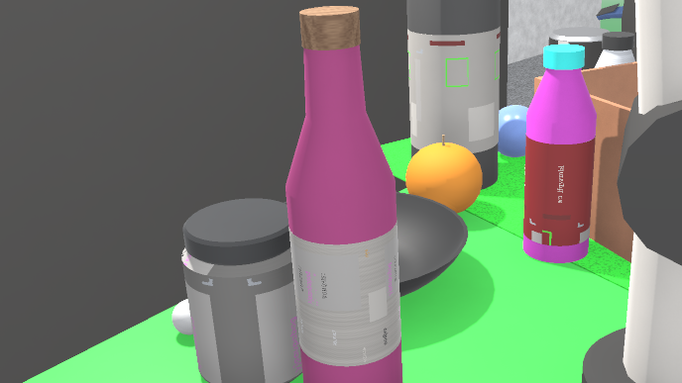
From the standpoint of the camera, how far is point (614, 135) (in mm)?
599

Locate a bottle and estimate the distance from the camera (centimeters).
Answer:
(343, 234), 40.6 centimeters

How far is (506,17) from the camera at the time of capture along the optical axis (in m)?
1.486

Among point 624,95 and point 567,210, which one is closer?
point 567,210

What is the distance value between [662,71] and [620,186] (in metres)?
0.055

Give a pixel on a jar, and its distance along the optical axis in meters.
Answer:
(242, 295), 0.453 meters

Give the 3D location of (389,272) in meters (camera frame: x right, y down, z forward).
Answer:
(0.026, 0.044, 0.427)

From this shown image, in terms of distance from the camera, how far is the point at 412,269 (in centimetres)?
61.4

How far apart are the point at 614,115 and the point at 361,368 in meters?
0.298

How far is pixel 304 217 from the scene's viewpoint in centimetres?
41.0

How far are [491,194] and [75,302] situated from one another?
0.492 meters

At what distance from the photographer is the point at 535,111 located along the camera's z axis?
0.586 m

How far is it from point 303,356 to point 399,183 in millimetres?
899

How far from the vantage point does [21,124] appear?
0.817 meters

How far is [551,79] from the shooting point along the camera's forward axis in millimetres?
577

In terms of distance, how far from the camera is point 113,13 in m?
0.869

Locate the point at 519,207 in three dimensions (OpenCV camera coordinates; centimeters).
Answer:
(16.6, 1.5, 72.3)
